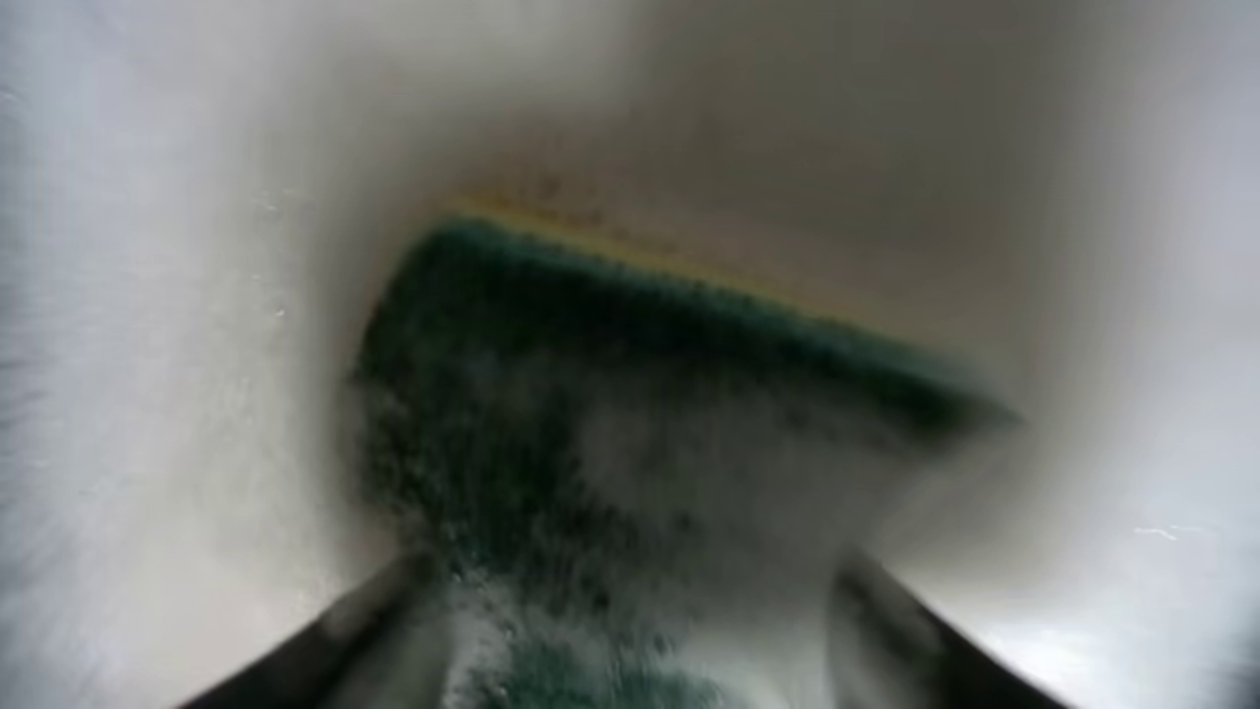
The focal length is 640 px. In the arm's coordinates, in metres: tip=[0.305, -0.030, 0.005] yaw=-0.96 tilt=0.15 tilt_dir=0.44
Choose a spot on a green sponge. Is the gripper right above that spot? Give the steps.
Green sponge: pixel (650, 453)
Where the gripper would land: (626, 582)
Gap right in the image ≈ 0.003 m
Gap up in the image ≈ 0.024 m
Image right, in the arm's axes = (cos(yaw), sin(yaw)) = (cos(-0.96), sin(-0.96)) = (0.574, -0.819)
Image up, in the arm's axes = (-sin(yaw), cos(yaw)) = (0.819, 0.574)
Move = gap right × image right + gap up × image up = 0.003 × (0.574, -0.819) + 0.024 × (0.819, 0.574) = (0.021, 0.011) m
New position = tip + move = (0.305, -0.030) + (0.021, 0.011) = (0.326, -0.019) m
Distance to move = √(0.021² + 0.011²) = 0.024 m
Lined up (within 0.02 m)? 0.024 ≥ 0.02, so no
